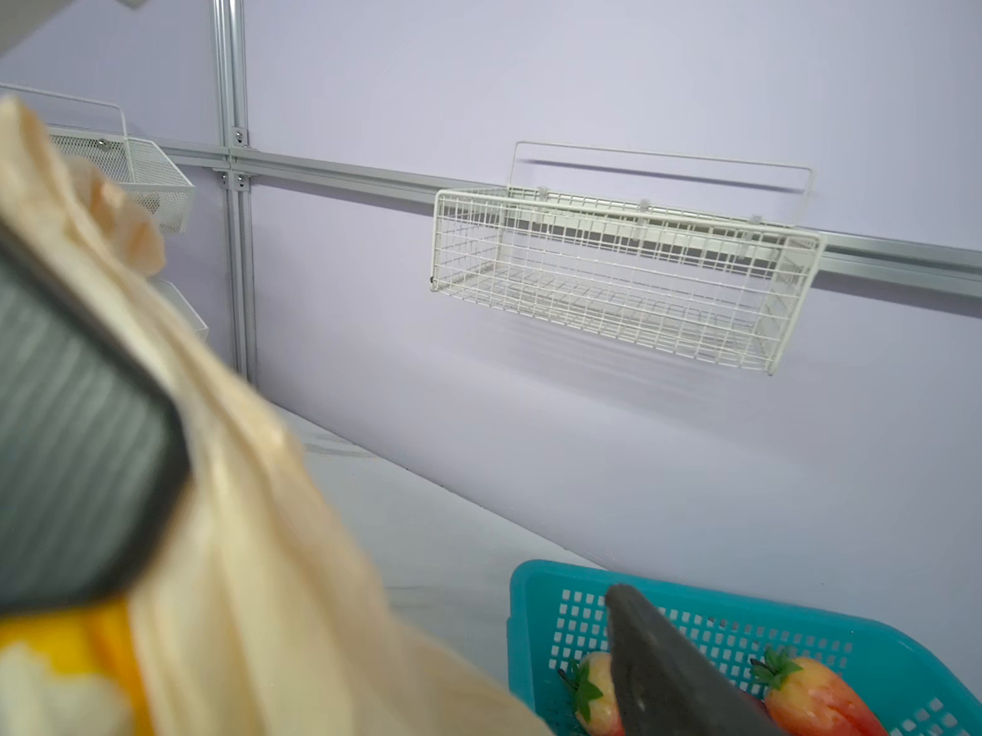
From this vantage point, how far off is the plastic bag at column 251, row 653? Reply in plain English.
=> The range from the camera to the plastic bag at column 251, row 653 is 3.6cm.
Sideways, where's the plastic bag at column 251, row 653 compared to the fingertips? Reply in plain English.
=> To be in line with the plastic bag at column 251, row 653, the fingertips should slide 1.5cm left.
